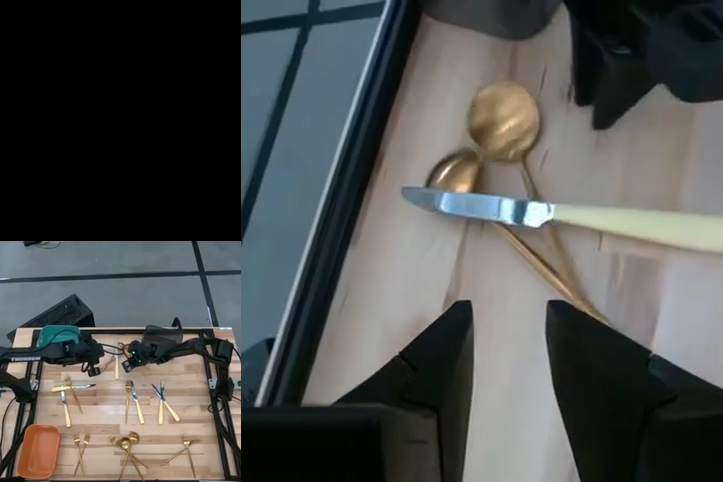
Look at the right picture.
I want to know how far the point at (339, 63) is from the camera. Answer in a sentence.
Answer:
From the viewpoint of this photo, the point at (339, 63) is 166.0 centimeters away.
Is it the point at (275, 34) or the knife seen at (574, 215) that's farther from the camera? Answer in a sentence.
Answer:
Out of the point at (275, 34) and the knife seen at (574, 215), the one further from the camera is the point at (275, 34).
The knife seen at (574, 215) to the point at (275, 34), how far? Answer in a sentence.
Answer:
The Euclidean distance from the knife seen at (574, 215) to the point at (275, 34) measures 210.1 centimeters.
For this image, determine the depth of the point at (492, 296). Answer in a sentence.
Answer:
The point at (492, 296) appears at a camera distance of 28.0 centimeters.
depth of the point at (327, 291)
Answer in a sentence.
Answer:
The point at (327, 291) appears at a camera distance of 32.7 centimeters.
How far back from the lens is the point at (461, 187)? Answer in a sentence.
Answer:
The distance from the camera to the point at (461, 187) comes out to 29.9 centimeters.
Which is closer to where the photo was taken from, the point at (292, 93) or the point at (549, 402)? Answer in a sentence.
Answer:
Depth-wise, of the point at (292, 93) and the point at (549, 402), the nearer is the point at (549, 402).
